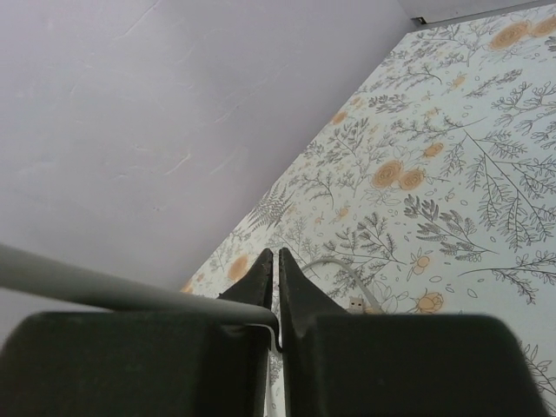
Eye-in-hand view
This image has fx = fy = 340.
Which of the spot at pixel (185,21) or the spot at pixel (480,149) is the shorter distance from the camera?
the spot at pixel (480,149)
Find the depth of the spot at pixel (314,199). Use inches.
18.9 inches
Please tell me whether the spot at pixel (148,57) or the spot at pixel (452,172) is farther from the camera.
the spot at pixel (148,57)
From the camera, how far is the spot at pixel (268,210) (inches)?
22.5 inches
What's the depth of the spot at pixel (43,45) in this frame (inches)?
19.8 inches
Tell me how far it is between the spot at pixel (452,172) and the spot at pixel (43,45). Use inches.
23.0 inches
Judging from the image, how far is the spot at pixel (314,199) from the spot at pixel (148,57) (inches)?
13.8 inches
